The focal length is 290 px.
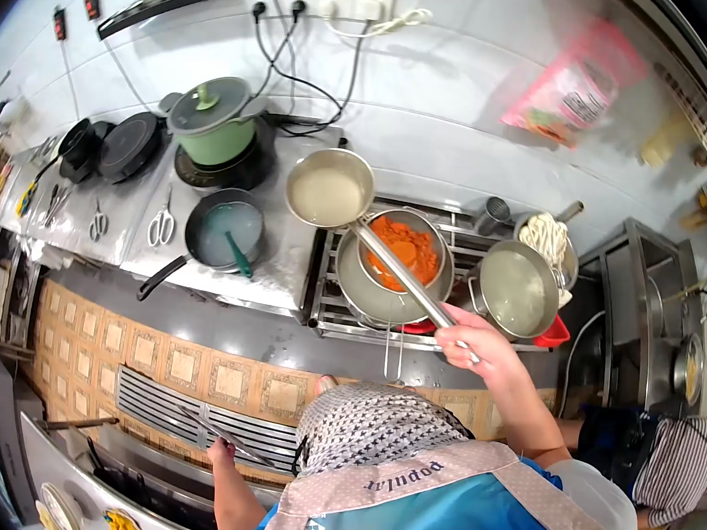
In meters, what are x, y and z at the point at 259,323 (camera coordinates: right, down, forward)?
(-0.487, 0.301, 1.400)

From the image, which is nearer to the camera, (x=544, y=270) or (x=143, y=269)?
(x=143, y=269)

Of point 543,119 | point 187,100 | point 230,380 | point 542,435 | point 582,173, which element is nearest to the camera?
point 542,435

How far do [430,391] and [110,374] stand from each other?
6.234 ft

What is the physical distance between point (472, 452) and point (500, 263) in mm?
728

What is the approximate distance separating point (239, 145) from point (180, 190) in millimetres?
256

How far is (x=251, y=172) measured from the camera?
0.747 meters

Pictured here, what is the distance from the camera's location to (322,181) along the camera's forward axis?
0.499 m

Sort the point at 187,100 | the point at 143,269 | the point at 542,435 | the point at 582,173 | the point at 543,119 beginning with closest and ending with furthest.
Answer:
1. the point at 542,435
2. the point at 543,119
3. the point at 187,100
4. the point at 143,269
5. the point at 582,173

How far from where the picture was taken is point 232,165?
0.699m

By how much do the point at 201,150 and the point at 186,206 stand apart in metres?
0.171

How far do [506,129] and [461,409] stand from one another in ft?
4.402

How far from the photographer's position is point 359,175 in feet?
1.638

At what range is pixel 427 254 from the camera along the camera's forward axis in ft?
2.933

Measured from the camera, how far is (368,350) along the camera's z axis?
1.405m

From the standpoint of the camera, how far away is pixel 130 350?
1251 mm

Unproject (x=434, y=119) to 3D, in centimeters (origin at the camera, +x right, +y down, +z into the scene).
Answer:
(24.9, -45.6, 78.4)

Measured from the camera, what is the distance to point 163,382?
1231mm

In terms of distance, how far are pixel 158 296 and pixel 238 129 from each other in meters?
1.208

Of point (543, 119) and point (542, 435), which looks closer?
point (542, 435)

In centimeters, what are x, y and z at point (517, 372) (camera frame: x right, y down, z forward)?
(21.5, 14.2, 31.2)

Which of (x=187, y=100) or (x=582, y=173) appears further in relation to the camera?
(x=582, y=173)

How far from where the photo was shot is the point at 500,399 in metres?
0.320
